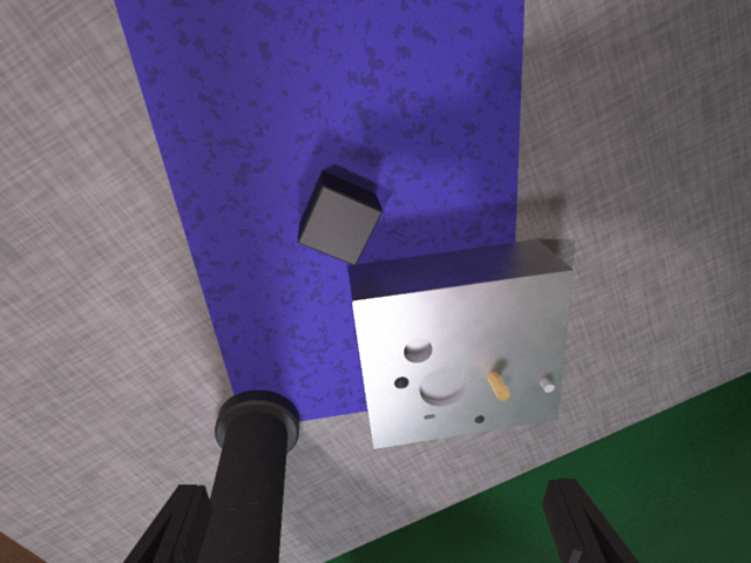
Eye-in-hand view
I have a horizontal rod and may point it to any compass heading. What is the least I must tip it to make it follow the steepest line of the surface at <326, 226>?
0 deg

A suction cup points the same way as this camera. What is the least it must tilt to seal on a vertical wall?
63 deg

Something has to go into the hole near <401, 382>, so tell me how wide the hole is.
1.4 cm

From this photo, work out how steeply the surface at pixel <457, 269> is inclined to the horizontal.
90 deg

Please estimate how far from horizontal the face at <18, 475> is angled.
0 deg

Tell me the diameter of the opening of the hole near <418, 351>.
2.6 cm

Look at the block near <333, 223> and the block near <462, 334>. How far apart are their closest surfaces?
2.2 cm

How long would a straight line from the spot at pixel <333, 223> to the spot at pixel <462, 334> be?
15.0 cm

